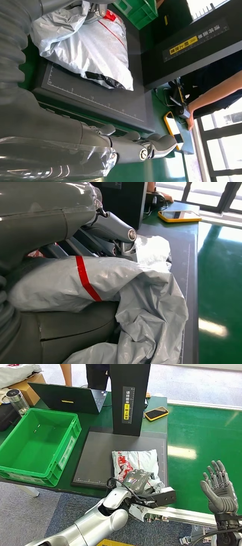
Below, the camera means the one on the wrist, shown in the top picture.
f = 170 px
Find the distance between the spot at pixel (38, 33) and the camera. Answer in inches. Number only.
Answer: 12.9
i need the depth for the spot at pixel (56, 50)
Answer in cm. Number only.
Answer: 35.9
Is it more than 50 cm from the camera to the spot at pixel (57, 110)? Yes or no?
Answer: No.
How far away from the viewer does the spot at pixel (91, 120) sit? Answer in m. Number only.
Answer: 0.443
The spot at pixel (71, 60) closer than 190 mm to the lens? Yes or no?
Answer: No.
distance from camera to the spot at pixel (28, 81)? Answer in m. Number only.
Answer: 0.352
